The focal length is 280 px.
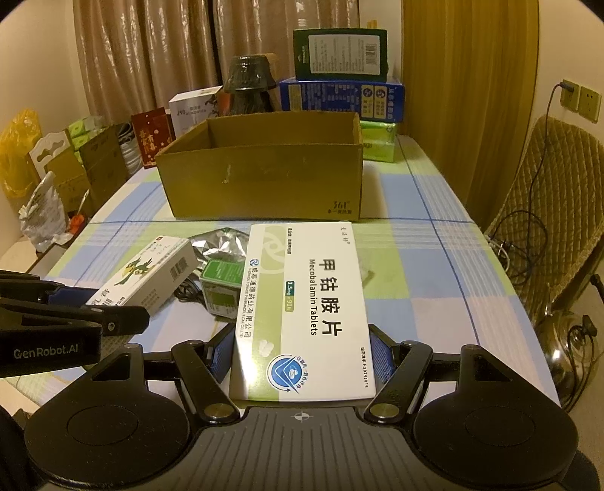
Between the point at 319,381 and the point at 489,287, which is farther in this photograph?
the point at 489,287

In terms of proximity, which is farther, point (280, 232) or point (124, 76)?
point (124, 76)

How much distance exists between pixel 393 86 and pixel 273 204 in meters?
0.377

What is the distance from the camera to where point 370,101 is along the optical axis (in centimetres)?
54.2

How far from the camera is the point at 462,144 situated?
30.41 inches

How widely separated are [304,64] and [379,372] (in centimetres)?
63.1

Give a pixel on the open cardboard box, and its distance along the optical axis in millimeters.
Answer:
(264,177), 413 millimeters

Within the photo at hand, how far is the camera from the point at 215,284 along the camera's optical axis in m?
0.274

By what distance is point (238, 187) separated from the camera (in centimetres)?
43.1

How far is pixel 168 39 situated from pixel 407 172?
1.606 metres

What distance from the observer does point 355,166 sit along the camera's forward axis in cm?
38.2

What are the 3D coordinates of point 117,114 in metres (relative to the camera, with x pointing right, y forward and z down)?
(-1.294, 1.481, -1.028)

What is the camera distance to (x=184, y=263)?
0.693 ft

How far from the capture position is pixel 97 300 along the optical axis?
159mm

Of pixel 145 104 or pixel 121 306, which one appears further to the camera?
pixel 145 104

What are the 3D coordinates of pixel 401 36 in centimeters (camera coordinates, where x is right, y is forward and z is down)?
(28.4, 57.5, -63.5)

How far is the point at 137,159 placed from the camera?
144.9 cm
